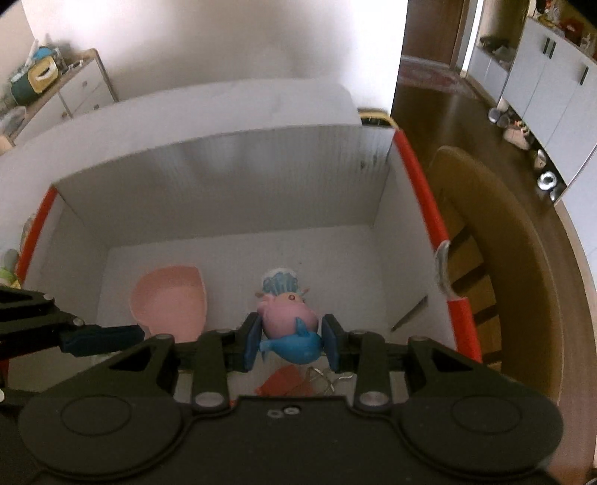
- I'm wondering how far the dark wooden floor seen at (429,100) is from point (303,218). (in cm) No need to be exact.
- I get 187cm.
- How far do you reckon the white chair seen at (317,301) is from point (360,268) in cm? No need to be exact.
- I can't tell, because I don't see any white chair.
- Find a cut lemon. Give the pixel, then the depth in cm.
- I can't spot any cut lemon.
- What's the distance between point (480,133) and point (441,262) in cm? No need to be exact.
- Estimated: 183cm.
- what depth is the wooden chair at
(in cm) No need to be exact.
- 20cm.
